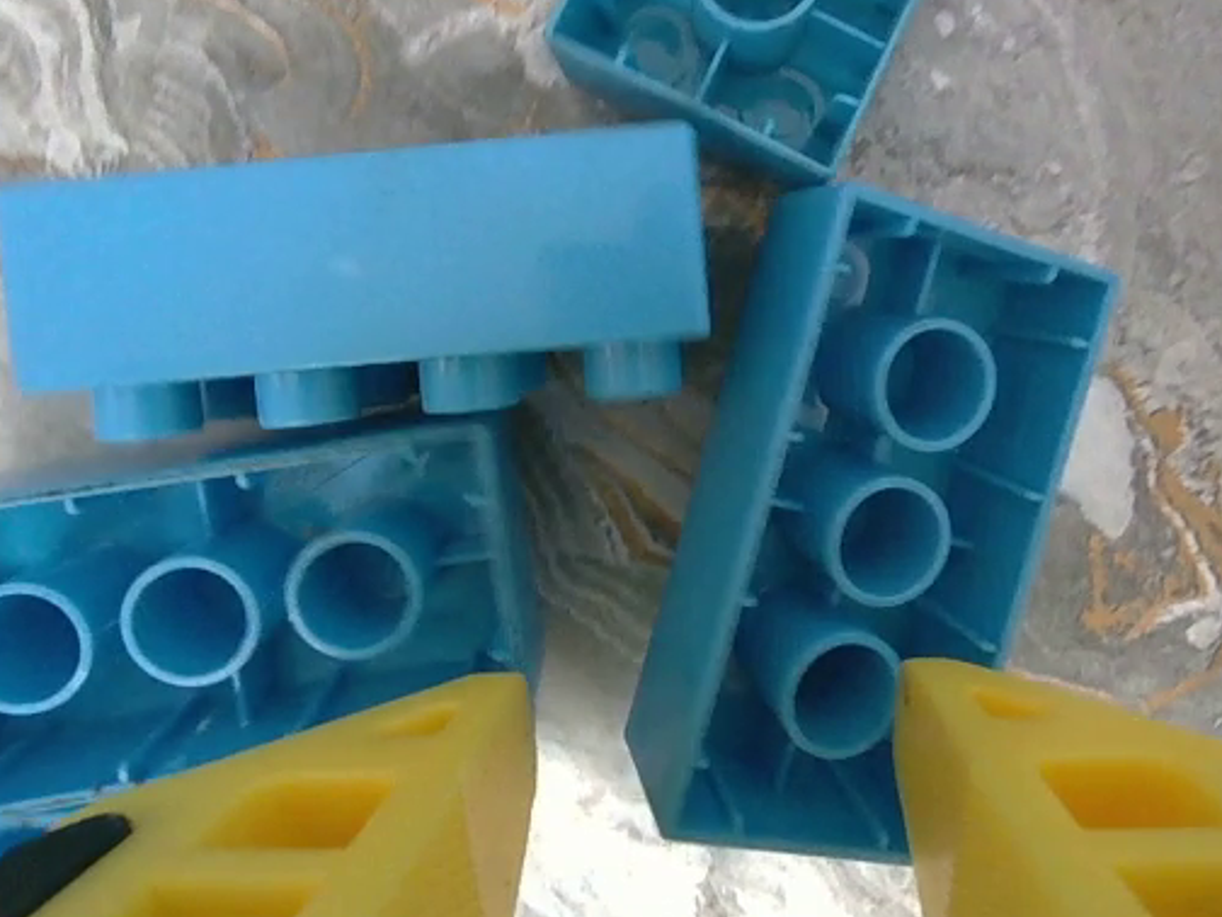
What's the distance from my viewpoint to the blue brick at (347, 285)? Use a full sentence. The blue brick at (347, 285) sits 8.5 cm from the camera.
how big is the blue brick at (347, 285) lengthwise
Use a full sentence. At its longest, the blue brick at (347, 285) measures roughly 6.4 cm.
